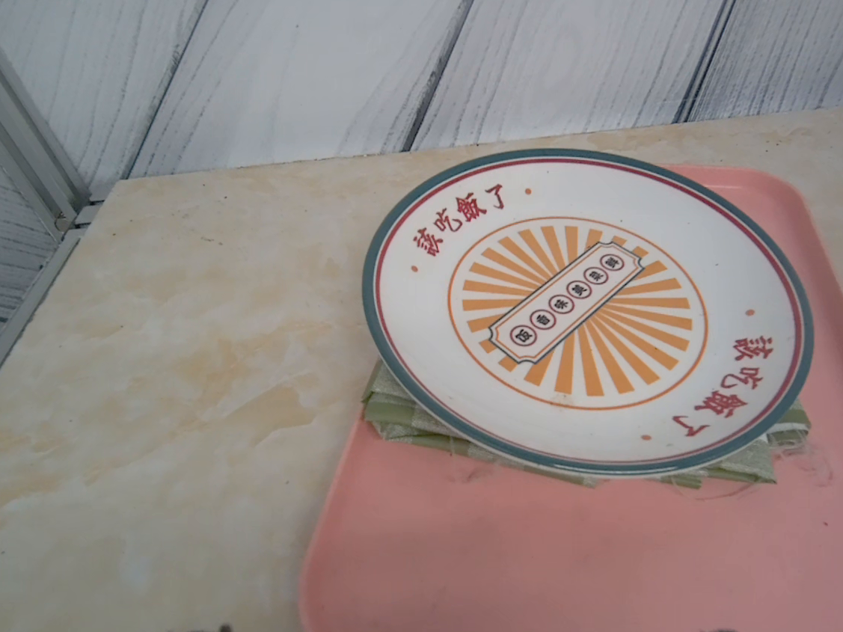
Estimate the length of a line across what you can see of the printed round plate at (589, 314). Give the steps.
True size ~ 18.7 cm
Opposite edges: (364, 275), (810, 350)
Size in the image = sqrt((810 - 364)**2 + (350 - 275)**2) = 452 px
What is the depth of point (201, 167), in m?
0.41
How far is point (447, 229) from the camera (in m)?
0.26
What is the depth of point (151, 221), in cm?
33.8
